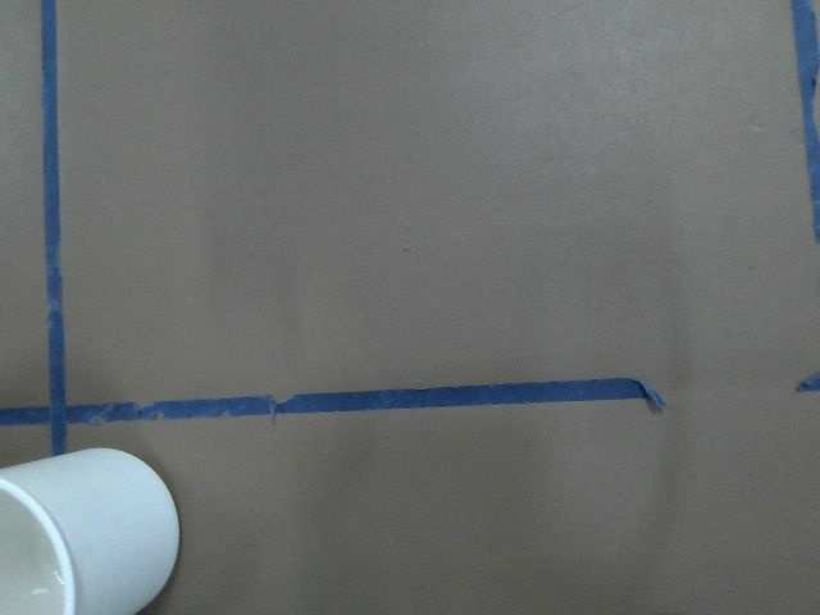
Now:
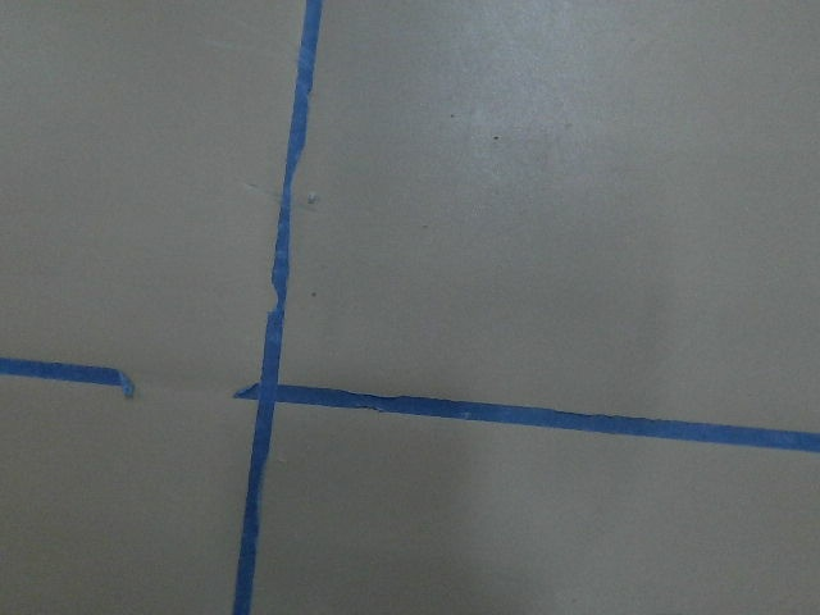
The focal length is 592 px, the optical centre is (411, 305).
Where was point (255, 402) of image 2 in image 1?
out of view
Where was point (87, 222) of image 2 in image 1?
[553, 208]
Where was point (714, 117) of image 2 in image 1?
out of view
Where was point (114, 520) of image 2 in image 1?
[671, 562]
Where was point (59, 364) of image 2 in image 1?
[556, 383]
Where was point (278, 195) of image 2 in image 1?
[800, 131]
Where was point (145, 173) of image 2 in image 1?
[614, 136]
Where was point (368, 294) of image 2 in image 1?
out of view
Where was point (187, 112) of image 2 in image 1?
[652, 52]
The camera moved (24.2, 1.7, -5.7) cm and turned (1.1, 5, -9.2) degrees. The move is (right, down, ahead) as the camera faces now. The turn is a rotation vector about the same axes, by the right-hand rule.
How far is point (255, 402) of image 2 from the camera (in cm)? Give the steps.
In image 1: out of view, so can't triangulate
Estimated depth ≈ 33.5 cm
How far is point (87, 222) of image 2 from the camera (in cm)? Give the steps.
In image 1: (553, 208)
Lens distortion: small
Without the rotation = (553, 208) rotated by (-1.1, -5, 9.2) degrees = (512, 241)
Parallax in x = 512 - 87 = 425 px
Pixels from centre = 512 - 411 = 101 px
Depth = (focal length × move right - pixels from centre × move ahead) / parallax = (592 × 24.2 - 101 × (-5.7)) / 425 = (14326.4 - (-575.7)) / 425 = 14902.1 / 425 = 35.1 cm
